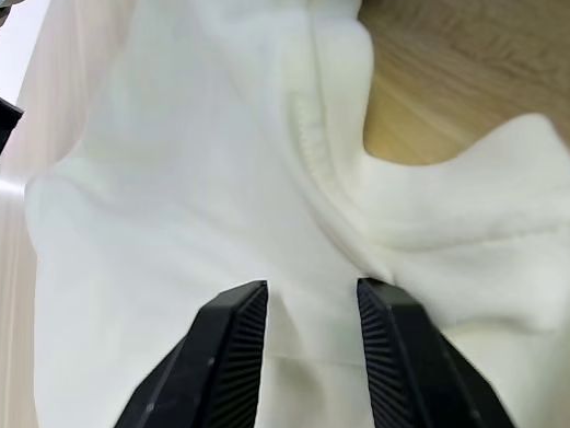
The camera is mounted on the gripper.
Is the spot at (437,97) farther from the camera than the spot at (31,193), or is it the other way around?
[A] the spot at (437,97)
[B] the spot at (31,193)
=> [B] the spot at (31,193)
Is the spot at (295,394) farther from the camera than the spot at (507,241), or is it the other way around?
[A] the spot at (295,394)
[B] the spot at (507,241)
=> [A] the spot at (295,394)
Is the spot at (334,82) farther from the camera than the spot at (205,92), or is it the other way around?
[A] the spot at (205,92)
[B] the spot at (334,82)
=> [A] the spot at (205,92)
So is the spot at (353,272) further from the camera than 7 inches, would you say?
[A] Yes
[B] No
=> [B] No
